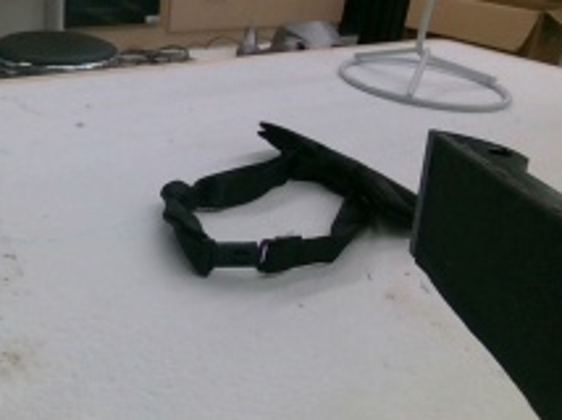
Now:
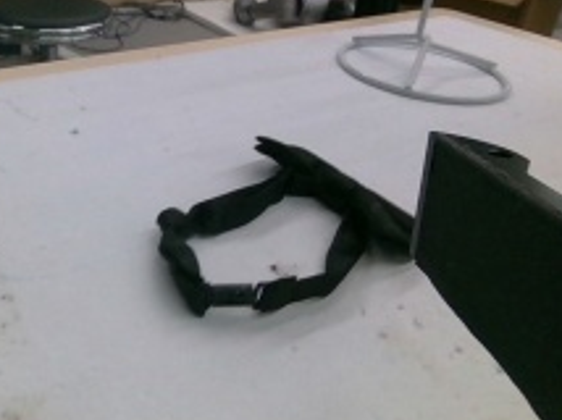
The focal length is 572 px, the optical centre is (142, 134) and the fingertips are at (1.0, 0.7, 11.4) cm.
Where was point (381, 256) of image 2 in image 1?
[386, 231]
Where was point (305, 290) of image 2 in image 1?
[311, 252]
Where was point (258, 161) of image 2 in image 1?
[262, 150]
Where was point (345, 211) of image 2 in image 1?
[348, 192]
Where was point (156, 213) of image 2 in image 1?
[160, 187]
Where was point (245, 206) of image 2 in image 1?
[250, 182]
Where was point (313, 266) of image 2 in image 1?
[318, 232]
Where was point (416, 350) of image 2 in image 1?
[424, 309]
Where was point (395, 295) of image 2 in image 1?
[401, 263]
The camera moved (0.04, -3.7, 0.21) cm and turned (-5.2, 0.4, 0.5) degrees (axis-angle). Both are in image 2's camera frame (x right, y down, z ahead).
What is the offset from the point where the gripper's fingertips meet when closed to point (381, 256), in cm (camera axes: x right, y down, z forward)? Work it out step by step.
Same point in image 1: (386, 231)
Lens distortion: small
With the camera's turn undone = (386, 231) rotated by (5.2, -0.4, -0.5) degrees = (379, 176)
Shift in y = 176 - 256 = -80 px
Pixels from centre = 176 - 134 = 42 px
Depth = (focal length * move down - pixels from centre * move ahead) / shift = (572 * (-3.7) - 42 * 0.21) / (-80) = (-2116.4 - 8.82) / (-80) = -2125.22 / (-80) = 26.6 cm
Right of the camera = (x - centre x) * depth / focal length = (381 - 142) * 26.6 / 572 = 11.1 cm
Down from the camera = (y - centre y) * depth / focal length = (256 - 134) * 26.6 / 572 = 5.7 cm
From the fingertips = (right, down, depth) - fingertips = (11.1, 5.7, 26.6) - (1.0, 0.7, 11.4) = (10.1, 5.0, 15.2) cm
Would closing now pinch that exact spot? no
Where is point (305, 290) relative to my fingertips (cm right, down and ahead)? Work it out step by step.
Same point in image 1: (311, 252)
Lens distortion: small
With the camera's turn undone = (311, 252) rotated by (5.2, -0.4, -0.5) degrees = (305, 197)
Shift in y = 197 - 290 = -93 px
Pixels from centre = 197 - 134 = 63 px
Depth = (focal length * move down - pixels from centre * move ahead) / shift = (572 * (-3.7) - 63 * 0.21) / (-93) = (-2116.4 - 13.23) / (-93) = -2129.63 / (-93) = 22.9 cm
Right of the camera = (x - centre x) * depth / focal length = (305 - 142) * 22.9 / 572 = 6.5 cm
Down from the camera = (y - centre y) * depth / focal length = (290 - 134) * 22.9 / 572 = 6.2 cm
From the fingertips = (right, down, depth) - fingertips = (6.5, 6.2, 22.9) - (1.0, 0.7, 11.4) = (5.5, 5.5, 11.5) cm
Would closing now pinch that exact spot? no
